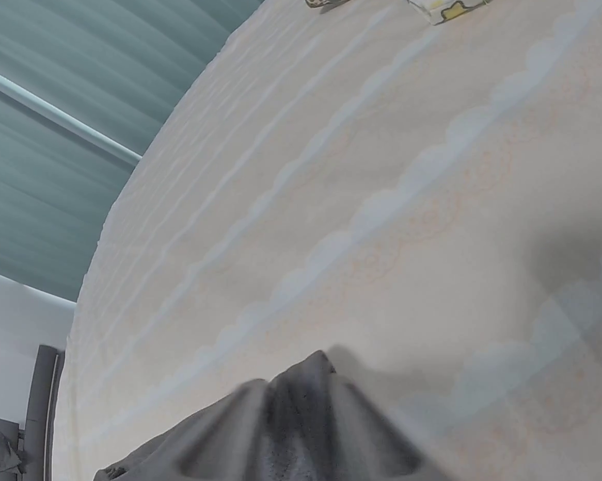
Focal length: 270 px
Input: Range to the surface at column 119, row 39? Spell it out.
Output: nine hundred twenty-three millimetres
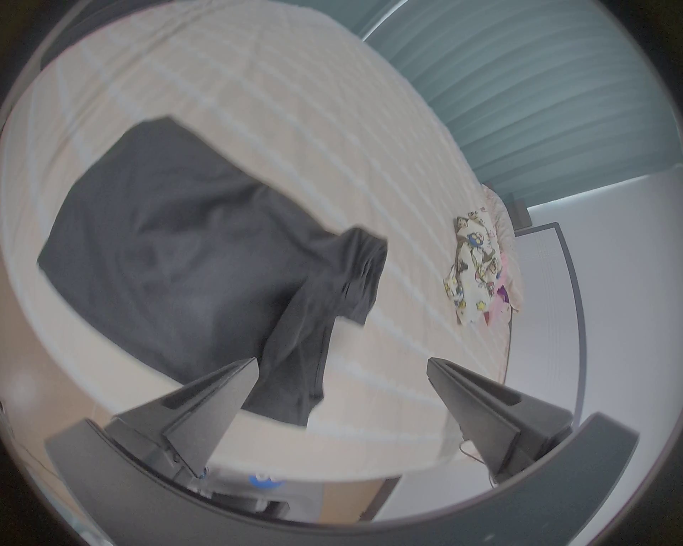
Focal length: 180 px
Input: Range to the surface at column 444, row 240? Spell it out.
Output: four hundred millimetres
